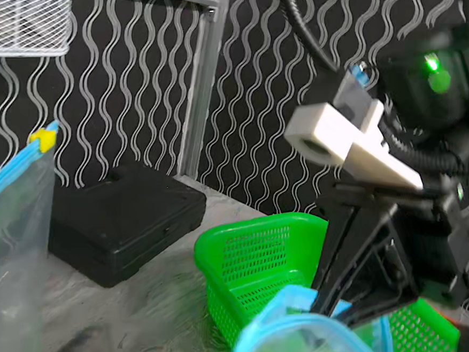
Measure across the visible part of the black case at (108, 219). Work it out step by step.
Physical size: about 22.0 cm
Edges: (58, 257), (167, 176)
Size in the image = sqrt((167 - 58)^2 + (257 - 176)^2) = 136 px
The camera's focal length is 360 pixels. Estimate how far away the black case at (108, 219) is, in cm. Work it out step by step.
Depth = focal length * physical size / size in the image = 360 * 22.0 / 136 = 58.2 cm
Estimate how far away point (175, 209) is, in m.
0.61
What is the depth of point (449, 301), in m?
0.25
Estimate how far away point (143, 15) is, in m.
0.65
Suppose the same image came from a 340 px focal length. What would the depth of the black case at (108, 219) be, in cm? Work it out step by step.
Depth = focal length * physical size / size in the image = 340 * 22.0 / 136 = 55.0 cm
